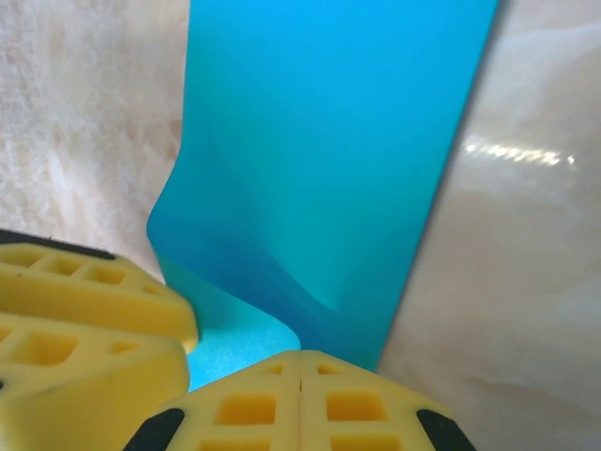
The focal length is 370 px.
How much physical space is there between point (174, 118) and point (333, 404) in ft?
0.361

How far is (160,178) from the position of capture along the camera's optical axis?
0.146m

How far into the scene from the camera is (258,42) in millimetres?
99

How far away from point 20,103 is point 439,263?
29.6 cm

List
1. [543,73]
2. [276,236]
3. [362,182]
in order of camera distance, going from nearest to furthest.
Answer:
1. [543,73]
2. [362,182]
3. [276,236]

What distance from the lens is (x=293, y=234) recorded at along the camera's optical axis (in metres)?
0.102

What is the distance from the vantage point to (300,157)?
96 millimetres

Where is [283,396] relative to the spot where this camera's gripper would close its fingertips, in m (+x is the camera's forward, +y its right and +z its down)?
(-0.026, -0.004, -0.005)

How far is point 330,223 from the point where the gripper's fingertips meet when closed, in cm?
3.8

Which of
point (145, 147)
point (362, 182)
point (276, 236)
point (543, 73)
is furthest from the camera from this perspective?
point (145, 147)

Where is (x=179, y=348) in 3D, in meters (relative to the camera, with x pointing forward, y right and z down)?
(0.088, -0.029, 0.028)

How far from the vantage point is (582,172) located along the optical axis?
5.9 cm

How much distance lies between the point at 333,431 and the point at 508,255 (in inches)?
1.73

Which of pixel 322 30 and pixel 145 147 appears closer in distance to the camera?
pixel 322 30

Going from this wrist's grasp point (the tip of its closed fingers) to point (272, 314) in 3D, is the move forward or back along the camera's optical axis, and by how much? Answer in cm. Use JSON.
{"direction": "forward", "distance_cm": 2.0}

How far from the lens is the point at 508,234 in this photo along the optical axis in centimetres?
6.7

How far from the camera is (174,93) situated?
0.130 metres

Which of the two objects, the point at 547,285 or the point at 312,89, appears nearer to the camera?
the point at 547,285

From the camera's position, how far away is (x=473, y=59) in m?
0.066

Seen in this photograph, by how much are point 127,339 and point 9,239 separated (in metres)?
0.061

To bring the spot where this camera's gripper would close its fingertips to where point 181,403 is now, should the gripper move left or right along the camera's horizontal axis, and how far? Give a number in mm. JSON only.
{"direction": "left", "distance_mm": 22}

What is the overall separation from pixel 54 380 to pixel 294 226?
6.2cm

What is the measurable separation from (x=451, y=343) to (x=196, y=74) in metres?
0.107

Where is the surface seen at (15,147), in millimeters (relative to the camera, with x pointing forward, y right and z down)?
(276, -216, -62)

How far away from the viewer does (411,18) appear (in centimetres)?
7.2

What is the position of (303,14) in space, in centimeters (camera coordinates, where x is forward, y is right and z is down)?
(8.8, 0.1, -5.2)

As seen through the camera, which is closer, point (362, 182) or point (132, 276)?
point (362, 182)
